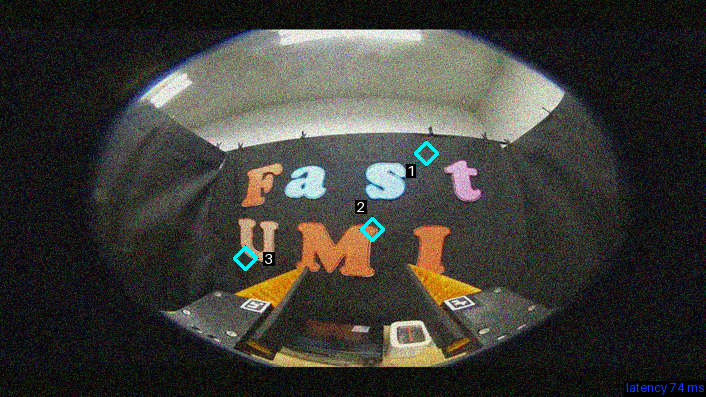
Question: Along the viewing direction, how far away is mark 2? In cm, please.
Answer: 78 cm

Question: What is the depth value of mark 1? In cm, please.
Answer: 87 cm

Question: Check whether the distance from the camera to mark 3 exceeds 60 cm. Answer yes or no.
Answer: yes

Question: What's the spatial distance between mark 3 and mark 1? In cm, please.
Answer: 122 cm

